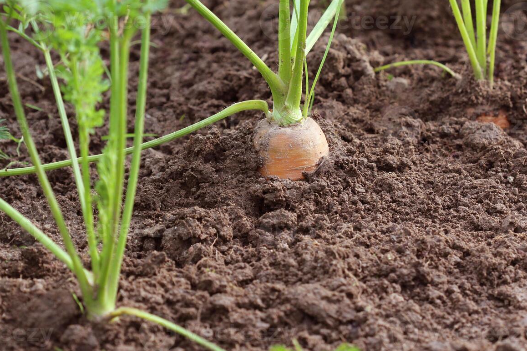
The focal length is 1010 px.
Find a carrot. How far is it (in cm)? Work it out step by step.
Pixel: (290, 148)
Opposite edges: (255, 148), (328, 147)
Span in pixels = √((328 − 255)² + (148 − 147)²) = 73 px
True span ≈ 4.0 cm
Distance = focal length × true span / span in pixels = 1010 × 4.0 / 73 = 55.3 cm
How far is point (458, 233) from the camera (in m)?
0.533
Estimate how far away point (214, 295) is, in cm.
48.3
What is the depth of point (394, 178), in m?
0.569
